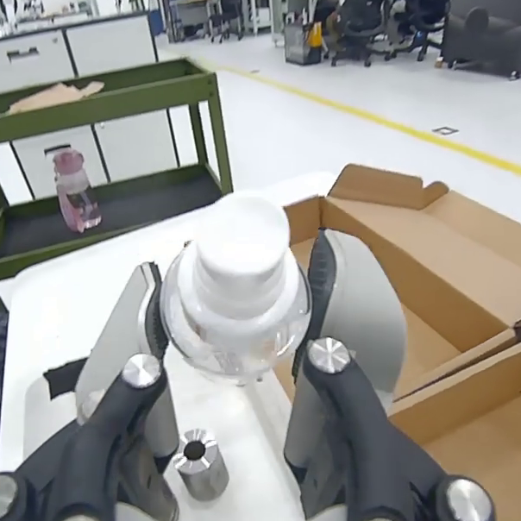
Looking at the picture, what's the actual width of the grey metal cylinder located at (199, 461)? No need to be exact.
3 cm.
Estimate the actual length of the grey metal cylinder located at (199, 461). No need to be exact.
6 cm.
